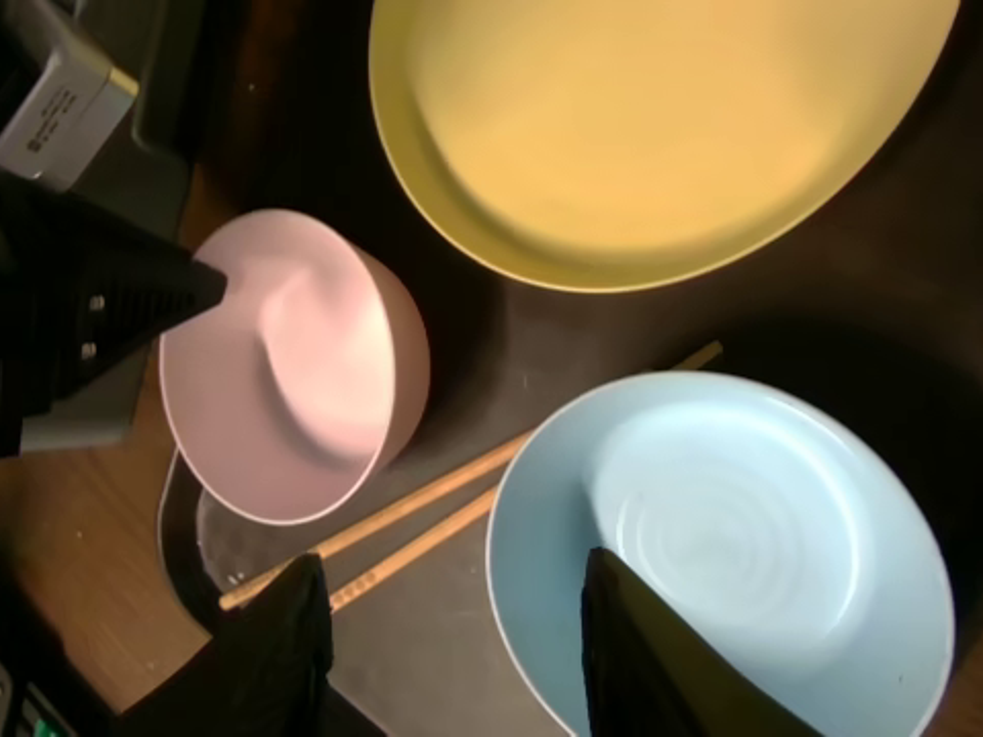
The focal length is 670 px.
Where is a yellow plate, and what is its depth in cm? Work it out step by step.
Position in the image: (787, 78)
Edge pixels: (383, 146), (879, 146)
Size in pixels = 879 - 383 = 496 px
Physical size ≈ 16.5 cm
Depth = focal length * physical size / size in pixels = 670 * 16.5 / 496 = 22.3 cm
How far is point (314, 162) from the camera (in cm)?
29.6
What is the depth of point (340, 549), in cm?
29.9
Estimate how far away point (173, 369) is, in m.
0.279
